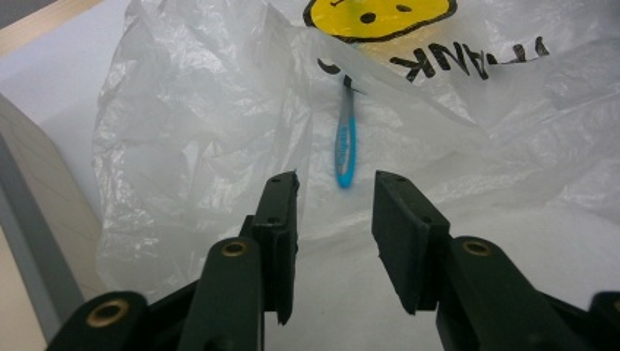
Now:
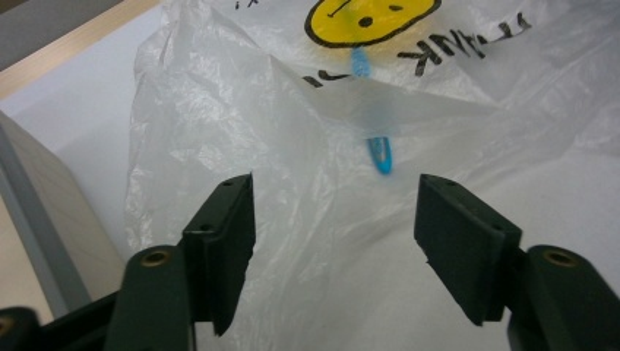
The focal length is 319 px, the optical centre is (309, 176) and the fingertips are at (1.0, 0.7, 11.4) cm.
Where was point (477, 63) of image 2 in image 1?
[475, 84]
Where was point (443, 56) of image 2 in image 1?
[438, 69]
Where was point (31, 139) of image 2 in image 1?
[14, 109]
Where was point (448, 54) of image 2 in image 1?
[443, 68]
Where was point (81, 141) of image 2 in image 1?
[67, 114]
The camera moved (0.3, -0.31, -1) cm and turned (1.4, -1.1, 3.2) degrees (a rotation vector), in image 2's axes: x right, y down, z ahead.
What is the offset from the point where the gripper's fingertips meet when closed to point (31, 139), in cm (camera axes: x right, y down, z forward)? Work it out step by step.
In image 1: (14, 109)
Lens distortion: small, but the shift is too small to rely on once the turn is undone
Depth ≈ 21.0 cm
Right of the camera ≈ -18.6 cm
Down from the camera ≈ -2.4 cm
Offset = (right, down, depth) - fingertips = (-18.6, -2.4, 21.0) - (1.0, 0.7, 11.4) = (-19.6, -3.1, 9.6) cm
If I closed now, would that point be between the fingertips? no
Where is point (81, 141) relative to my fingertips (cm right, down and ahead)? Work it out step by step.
In image 1: (67, 114)
Lens distortion: small
Without the rotation = (67, 114) rotated by (-1.4, 1.1, -3.2) degrees = (75, 136)
Disparity in x = 75 - 81 = -6 px, too small to triangulate
Depth ≈ 25.4 cm
Right of the camera ≈ -18.4 cm
Down from the camera ≈ -2.8 cm
Offset = (right, down, depth) - fingertips = (-18.4, -2.8, 25.4) - (1.0, 0.7, 11.4) = (-19.4, -3.5, 14.0) cm
If I closed now, would that point be between the fingertips? no
